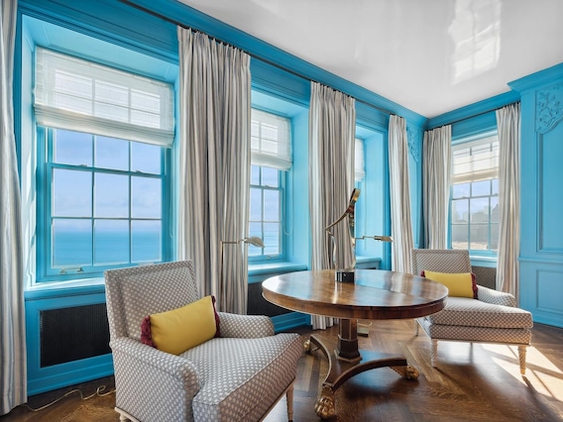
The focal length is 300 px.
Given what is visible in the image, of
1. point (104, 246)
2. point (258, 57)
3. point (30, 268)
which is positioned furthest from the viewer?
point (258, 57)

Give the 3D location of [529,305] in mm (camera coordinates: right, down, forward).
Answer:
(3035, 1157, 3647)

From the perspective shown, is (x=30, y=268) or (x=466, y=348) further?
(x=466, y=348)

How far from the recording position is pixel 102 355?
86.6 inches

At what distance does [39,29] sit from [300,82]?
231cm

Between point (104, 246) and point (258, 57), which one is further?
point (258, 57)

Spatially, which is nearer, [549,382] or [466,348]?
[549,382]

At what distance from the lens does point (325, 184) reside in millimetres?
3394

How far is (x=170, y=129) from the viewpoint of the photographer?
2.70m

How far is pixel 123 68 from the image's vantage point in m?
2.56

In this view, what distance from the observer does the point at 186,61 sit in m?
2.43

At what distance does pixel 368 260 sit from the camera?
4.22m

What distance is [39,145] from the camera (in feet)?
7.37

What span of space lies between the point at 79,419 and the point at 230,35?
307 centimetres

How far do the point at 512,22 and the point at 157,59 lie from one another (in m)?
3.10

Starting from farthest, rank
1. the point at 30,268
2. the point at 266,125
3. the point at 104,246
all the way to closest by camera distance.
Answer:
the point at 266,125
the point at 104,246
the point at 30,268

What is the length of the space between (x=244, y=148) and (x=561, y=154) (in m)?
3.66

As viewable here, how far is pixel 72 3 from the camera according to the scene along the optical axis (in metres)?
2.06

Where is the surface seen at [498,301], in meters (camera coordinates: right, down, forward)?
(1.84, 0.77, 2.54)

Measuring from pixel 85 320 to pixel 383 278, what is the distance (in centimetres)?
219

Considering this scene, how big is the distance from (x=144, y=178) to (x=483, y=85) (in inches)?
166

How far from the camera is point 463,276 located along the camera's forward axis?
110 inches

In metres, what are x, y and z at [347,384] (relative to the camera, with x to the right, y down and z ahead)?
(0.46, 1.23, 2.10)
